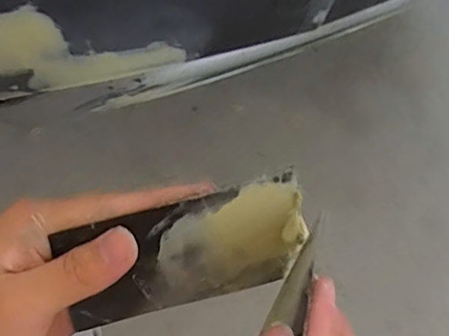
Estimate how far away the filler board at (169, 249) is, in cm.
24.5
